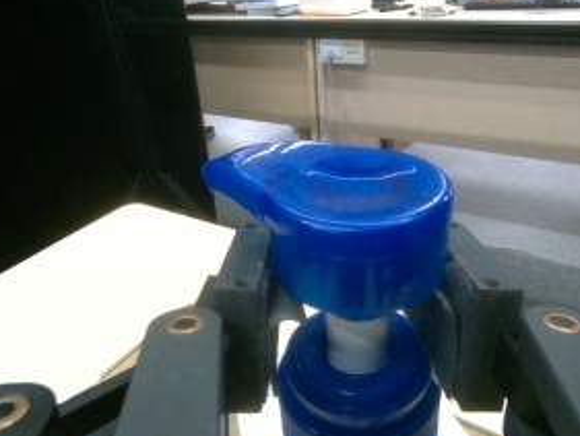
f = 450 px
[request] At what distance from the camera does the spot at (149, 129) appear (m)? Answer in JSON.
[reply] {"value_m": 1.44}
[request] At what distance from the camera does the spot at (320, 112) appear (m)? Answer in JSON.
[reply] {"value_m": 1.65}
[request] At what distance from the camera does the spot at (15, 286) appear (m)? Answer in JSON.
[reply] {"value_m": 0.53}
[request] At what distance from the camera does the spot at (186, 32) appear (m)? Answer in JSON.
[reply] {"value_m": 1.20}
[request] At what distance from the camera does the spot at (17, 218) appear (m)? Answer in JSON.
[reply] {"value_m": 1.28}
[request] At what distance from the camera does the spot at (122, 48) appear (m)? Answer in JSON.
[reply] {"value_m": 1.32}
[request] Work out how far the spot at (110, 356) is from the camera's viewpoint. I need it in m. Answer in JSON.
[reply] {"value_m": 0.42}
